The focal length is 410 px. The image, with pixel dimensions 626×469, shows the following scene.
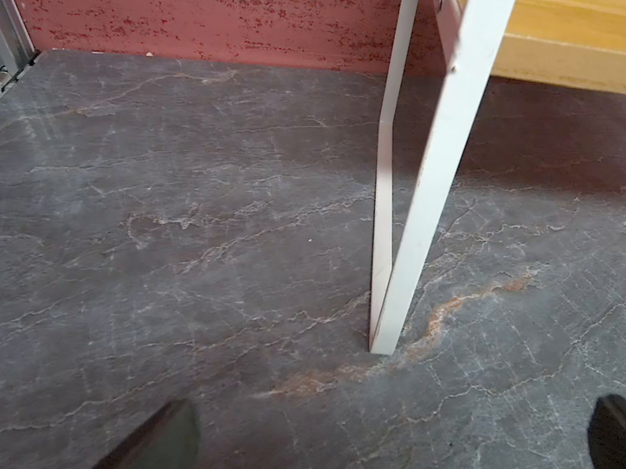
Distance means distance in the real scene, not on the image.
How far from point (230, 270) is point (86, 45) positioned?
1.073 feet

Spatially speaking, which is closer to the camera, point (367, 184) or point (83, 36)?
point (367, 184)

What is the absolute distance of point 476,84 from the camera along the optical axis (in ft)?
0.354

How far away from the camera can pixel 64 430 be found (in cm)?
20.4

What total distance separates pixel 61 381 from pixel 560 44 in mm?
239

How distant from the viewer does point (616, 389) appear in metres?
0.202

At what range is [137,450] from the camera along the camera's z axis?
89 mm

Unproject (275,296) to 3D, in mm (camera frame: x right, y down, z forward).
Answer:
(-18, 31, 243)

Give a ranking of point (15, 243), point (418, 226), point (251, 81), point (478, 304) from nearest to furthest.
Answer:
point (418, 226)
point (478, 304)
point (15, 243)
point (251, 81)

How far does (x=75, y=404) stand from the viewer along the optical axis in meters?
0.211

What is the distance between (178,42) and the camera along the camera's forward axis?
43.7cm

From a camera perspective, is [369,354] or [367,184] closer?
[369,354]

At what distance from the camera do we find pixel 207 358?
22.1 centimetres

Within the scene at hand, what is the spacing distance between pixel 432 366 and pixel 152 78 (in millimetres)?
329

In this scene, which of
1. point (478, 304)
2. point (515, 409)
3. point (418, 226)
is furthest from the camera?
point (478, 304)

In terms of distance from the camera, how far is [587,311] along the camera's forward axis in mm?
230

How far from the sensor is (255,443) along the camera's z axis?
7.74 inches

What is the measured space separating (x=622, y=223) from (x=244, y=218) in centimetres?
27.9

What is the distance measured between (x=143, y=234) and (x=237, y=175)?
0.230ft

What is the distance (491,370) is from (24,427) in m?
0.210

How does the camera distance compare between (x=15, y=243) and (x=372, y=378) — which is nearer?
(x=372, y=378)

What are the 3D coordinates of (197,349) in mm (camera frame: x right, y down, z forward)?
(-54, 51, 224)

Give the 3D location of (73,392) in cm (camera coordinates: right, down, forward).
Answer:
(-10.2, 6.3, 21.4)
